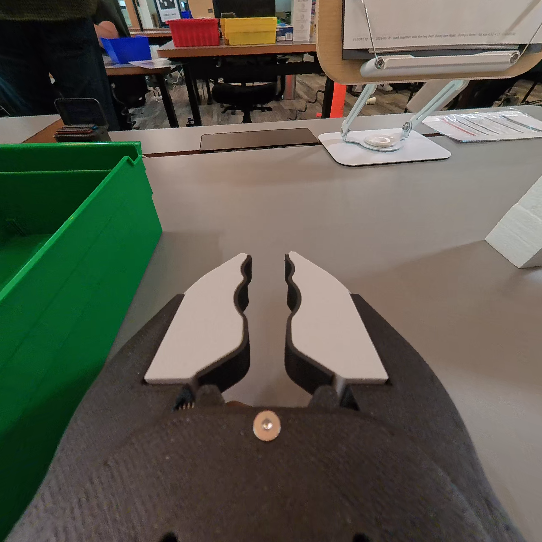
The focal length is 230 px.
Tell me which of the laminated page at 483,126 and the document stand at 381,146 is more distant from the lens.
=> laminated page
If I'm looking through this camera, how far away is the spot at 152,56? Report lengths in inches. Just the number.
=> 56.6
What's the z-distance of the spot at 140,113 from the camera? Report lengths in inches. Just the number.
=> 124.4
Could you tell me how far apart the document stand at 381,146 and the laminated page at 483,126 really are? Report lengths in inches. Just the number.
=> 12.6
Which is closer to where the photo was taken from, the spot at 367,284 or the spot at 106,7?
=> spot at 367,284
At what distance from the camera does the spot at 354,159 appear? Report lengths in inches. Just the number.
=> 16.7
